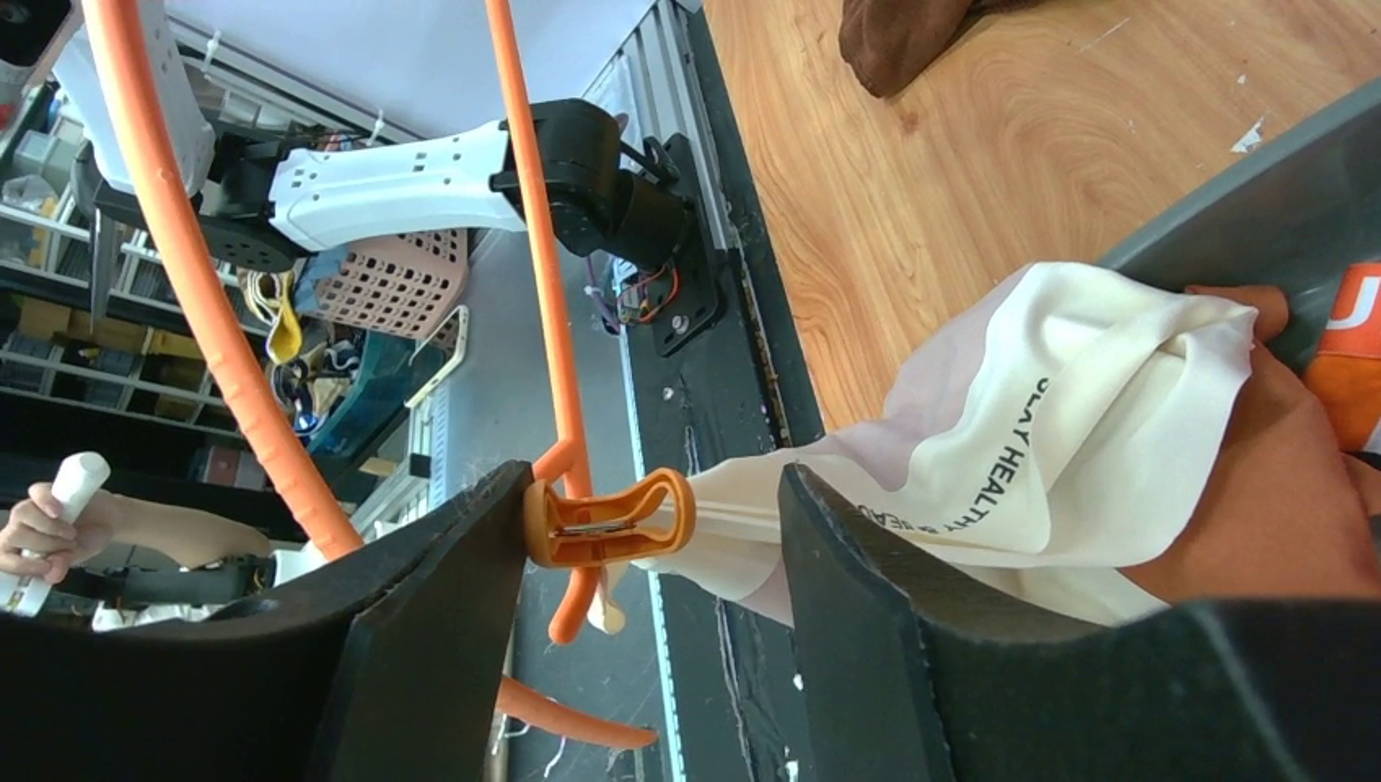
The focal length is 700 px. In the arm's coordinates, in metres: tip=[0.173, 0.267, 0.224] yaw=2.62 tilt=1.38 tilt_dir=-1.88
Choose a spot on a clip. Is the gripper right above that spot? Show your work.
Clip: pixel (611, 518)
Going straight down, the gripper lands at: (1069, 583)
Error right in the picture ≈ 0.000 m
Error up in the picture ≈ -0.010 m, ignoring height (the point only appears above the landing spot because of the viewpoint)
Picture right, in the arm's axes = (cos(yaw), sin(yaw)) = (cos(2.62), sin(2.62)) = (-0.867, 0.498)
Picture up, in the arm's axes = (-sin(yaw), cos(yaw)) = (-0.498, -0.867)
Move = error right × picture right + error up × picture up = 0.000 × (-0.867, 0.498) + (-0.010) × (-0.498, -0.867) = (0.005, 0.009) m
New position = tip + move = (0.173, 0.267) + (0.005, 0.009) = (0.178, 0.276) m
Length of the move = √(0.005² + 0.009²) = 0.010 m
Lined up (within 0.02 m)? 0.010 < 0.02, so yes
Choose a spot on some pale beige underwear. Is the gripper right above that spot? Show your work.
Pale beige underwear: pixel (1075, 408)
Going straight down, the gripper lands at: (1069, 583)
Error right in the picture ≈ 0.042 m
Error up in the picture ≈ 0.041 m
Picture right, in the arm's axes = (cos(yaw), sin(yaw)) = (cos(2.62), sin(2.62)) = (-0.867, 0.498)
Picture up, in the arm's axes = (-sin(yaw), cos(yaw)) = (-0.498, -0.867)
Move = error right × picture right + error up × picture up = 0.042 × (-0.867, 0.498) + 0.041 × (-0.498, -0.867) = (-0.057, -0.015) m
New position = tip + move = (0.173, 0.267) + (-0.057, -0.015) = (0.116, 0.252) m
Length of the move = √((-0.057)² + (-0.015)²) = 0.059 m
Lined up (within 0.02 m)? 0.059 ≥ 0.02, so no
